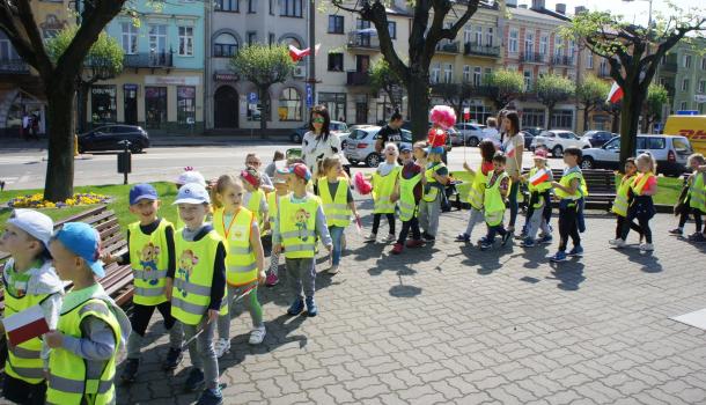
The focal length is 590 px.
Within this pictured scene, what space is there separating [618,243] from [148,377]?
7.60m

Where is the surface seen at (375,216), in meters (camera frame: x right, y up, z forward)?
(0.35, -0.22, 9.13)

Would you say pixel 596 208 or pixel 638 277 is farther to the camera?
pixel 596 208

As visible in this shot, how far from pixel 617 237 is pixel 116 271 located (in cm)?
766

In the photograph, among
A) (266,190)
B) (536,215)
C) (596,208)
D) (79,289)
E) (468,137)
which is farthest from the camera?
(468,137)

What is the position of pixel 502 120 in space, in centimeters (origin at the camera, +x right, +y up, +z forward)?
(248, 135, 982)

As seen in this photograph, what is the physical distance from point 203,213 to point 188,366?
1.47 metres

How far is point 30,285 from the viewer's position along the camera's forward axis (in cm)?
333

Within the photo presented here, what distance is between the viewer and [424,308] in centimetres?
637

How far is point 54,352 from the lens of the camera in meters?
3.12

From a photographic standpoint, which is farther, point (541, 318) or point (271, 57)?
point (271, 57)

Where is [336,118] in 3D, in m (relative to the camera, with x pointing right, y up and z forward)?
(-1.36, 6.79, 47.97)

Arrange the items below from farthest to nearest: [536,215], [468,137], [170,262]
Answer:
1. [468,137]
2. [536,215]
3. [170,262]

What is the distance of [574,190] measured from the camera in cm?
820

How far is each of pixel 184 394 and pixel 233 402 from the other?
39cm

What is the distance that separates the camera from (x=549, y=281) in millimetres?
7496

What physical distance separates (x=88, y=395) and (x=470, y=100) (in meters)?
52.3

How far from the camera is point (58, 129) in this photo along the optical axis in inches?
453

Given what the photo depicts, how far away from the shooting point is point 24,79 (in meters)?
36.7

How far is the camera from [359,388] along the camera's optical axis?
4.50 m

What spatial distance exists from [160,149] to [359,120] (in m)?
21.4

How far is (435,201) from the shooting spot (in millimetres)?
9320
